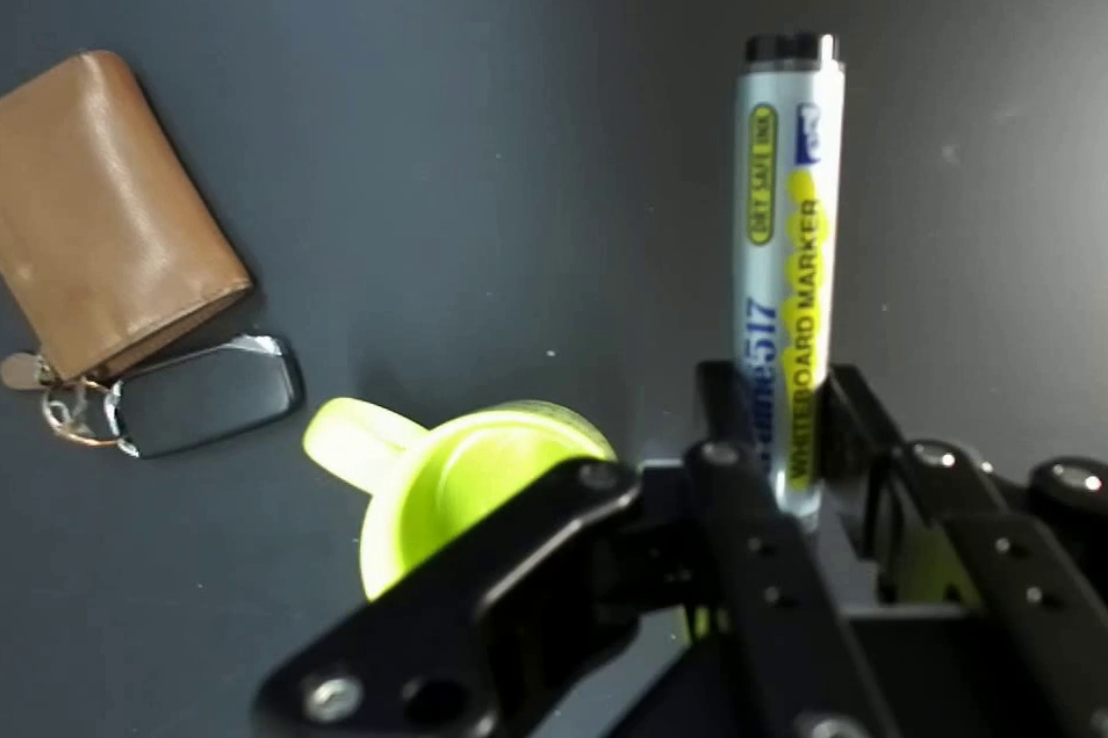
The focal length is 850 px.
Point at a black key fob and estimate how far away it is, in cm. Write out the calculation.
Location: (210, 393)
Edge pixels: (110, 426), (294, 366)
Size in pixels = sqrt((294 - 110)**2 + (426 - 366)**2) = 194 px
Actual size ~ 7.5 cm
Distance from the camera = focal length * actual size / size in pixels = 850 * 7.5 / 194 = 32.9 cm
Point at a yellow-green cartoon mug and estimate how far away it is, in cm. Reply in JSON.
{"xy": [499, 451], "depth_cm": 34.9}
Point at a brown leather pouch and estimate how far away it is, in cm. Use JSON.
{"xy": [107, 246], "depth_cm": 32.5}
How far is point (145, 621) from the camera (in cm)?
34.7
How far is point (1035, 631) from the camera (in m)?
0.083
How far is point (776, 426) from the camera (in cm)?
16.5
